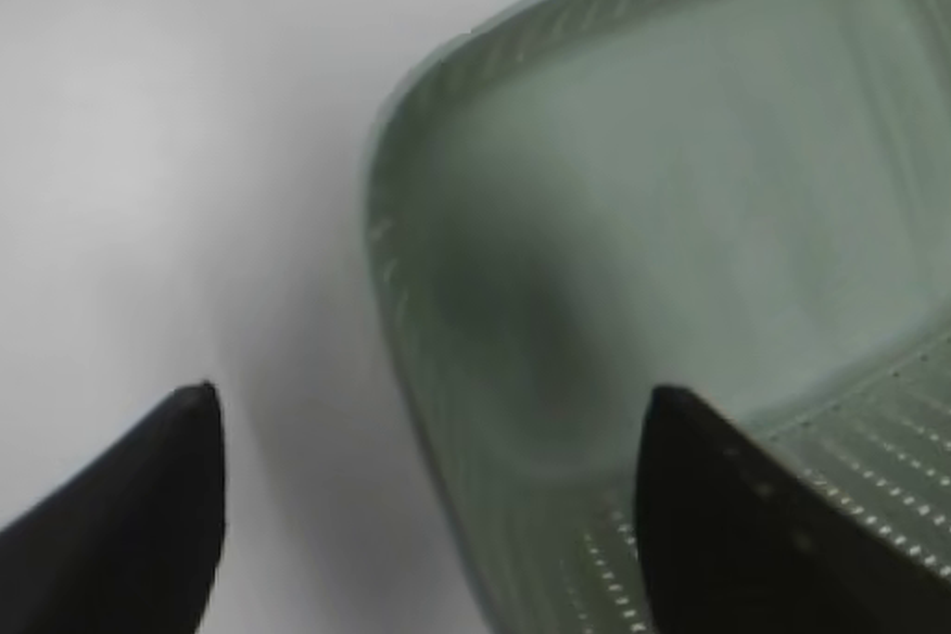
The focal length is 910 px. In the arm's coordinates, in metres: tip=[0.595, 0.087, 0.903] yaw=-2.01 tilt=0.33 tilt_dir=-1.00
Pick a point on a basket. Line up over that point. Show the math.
Basket: pixel (710, 171)
Spot straight below the gripper: (335, 283)
Offset right in the picture: about 0.108 m
Offset up in the picture: about 0.031 m
Picture right, in the arm's axes = (cos(yaw), sin(yaw)) = (cos(-2.01), sin(-2.01)) = (-0.425, -0.905)
Picture up, in the arm's axes = (-sin(yaw), cos(yaw)) = (0.905, -0.425)
Move = offset right * picture right + offset up * picture up = 0.108 * (-0.425, -0.905) + 0.031 * (0.905, -0.425) = (-0.018, -0.111) m
Goal = tip + move = (0.595, 0.087) + (-0.018, -0.111) = (0.577, -0.024) m
Length of the move = sqrt((-0.018)^2 + (-0.111)^2) = 0.112 m
Lined up already (within 0.02 m)? 0.112 >= 0.02, so no
